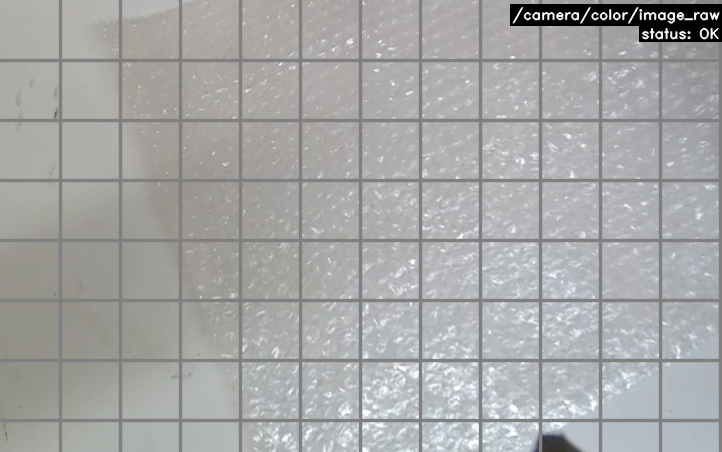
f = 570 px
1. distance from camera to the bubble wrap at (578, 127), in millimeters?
About 360mm
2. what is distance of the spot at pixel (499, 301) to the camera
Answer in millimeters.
About 330mm
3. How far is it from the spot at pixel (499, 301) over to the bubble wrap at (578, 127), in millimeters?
About 109mm
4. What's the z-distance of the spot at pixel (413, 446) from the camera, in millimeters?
About 307mm
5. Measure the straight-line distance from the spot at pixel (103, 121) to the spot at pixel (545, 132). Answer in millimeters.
About 267mm
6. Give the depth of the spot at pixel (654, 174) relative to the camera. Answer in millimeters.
About 357mm
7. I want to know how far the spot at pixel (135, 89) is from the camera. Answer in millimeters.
About 337mm
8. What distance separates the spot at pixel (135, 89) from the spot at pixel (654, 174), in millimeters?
About 307mm
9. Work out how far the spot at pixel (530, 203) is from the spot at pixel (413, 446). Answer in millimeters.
About 137mm
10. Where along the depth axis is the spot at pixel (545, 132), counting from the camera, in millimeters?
About 357mm
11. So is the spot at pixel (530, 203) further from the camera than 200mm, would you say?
Yep
